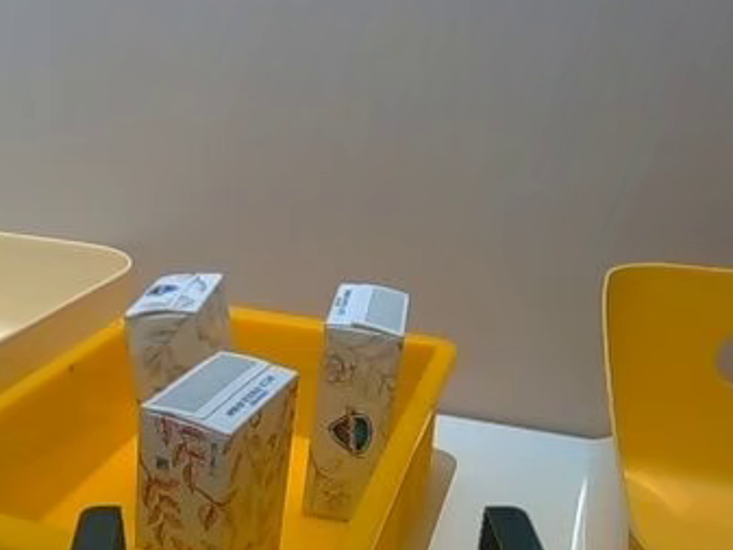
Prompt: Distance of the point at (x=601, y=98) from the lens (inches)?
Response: 18.7in

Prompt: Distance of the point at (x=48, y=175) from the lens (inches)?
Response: 22.3in

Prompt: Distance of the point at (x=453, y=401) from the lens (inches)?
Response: 21.3in

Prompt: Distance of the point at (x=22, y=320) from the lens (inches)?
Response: 23.0in

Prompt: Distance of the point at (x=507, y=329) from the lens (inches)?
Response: 20.5in

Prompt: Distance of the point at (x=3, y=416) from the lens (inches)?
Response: 13.5in

